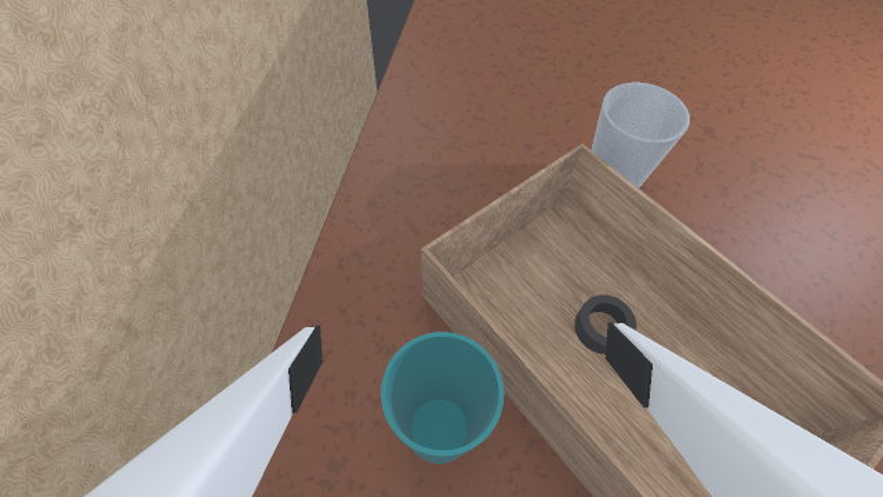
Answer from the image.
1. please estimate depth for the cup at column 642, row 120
47.4 cm
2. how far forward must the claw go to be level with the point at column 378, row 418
17.7 cm
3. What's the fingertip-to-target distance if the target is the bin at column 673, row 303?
33.1 cm
